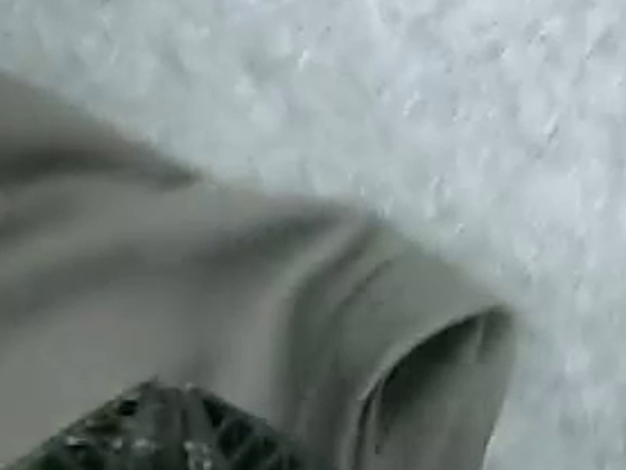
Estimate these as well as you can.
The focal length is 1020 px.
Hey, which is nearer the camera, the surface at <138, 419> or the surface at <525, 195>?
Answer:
The surface at <138, 419>.
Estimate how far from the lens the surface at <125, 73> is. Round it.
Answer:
Roughly 21 centimetres.
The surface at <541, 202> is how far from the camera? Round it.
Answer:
Roughly 23 centimetres.
